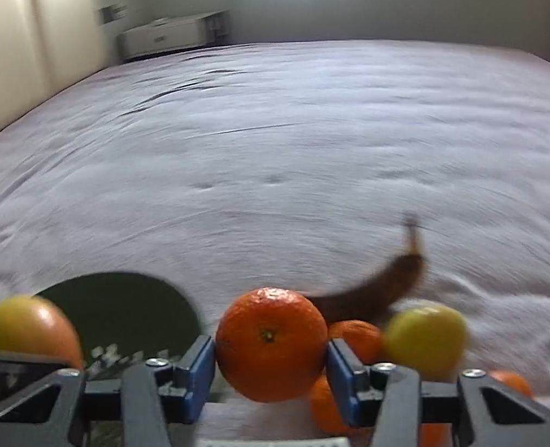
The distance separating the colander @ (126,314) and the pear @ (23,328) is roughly 186 mm.
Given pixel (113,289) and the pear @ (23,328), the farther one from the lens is pixel (113,289).
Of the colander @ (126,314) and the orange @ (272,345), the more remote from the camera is the colander.
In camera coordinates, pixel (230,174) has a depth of 624 mm.
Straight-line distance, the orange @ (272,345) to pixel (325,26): 2315 mm.
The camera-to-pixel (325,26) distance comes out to 2114 mm.
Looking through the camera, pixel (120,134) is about 862 mm away.
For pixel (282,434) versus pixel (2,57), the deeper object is pixel (2,57).
